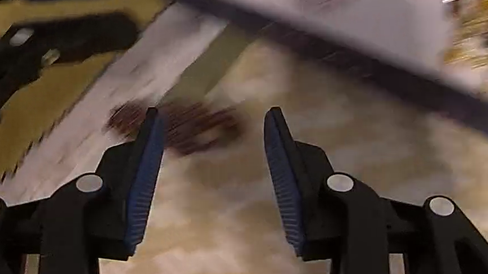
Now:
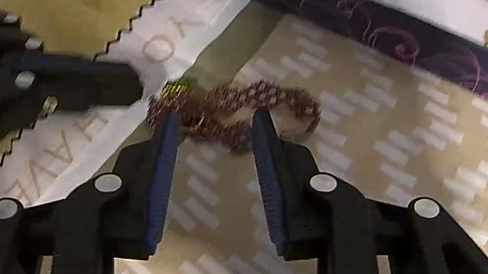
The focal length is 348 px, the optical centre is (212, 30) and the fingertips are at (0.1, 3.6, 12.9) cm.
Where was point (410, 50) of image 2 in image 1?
[365, 70]
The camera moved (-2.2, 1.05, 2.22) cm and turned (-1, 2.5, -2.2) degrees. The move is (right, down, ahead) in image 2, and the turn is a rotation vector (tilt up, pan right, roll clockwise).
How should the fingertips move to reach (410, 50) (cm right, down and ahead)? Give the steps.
Match in image 1: (365, 70)
Lens distortion: too large to triangulate
Estimated depth ≈ 13.3 cm
Right of the camera ≈ 8.6 cm
Down from the camera ≈ 0.9 cm
From the fingertips = (right, down, depth) − fingertips = (8.6, 0.9, 13.3) − (0.1, 3.6, 12.9) = (8.5, -2.7, 0.4) cm
Is that point where the fingertips would close? no
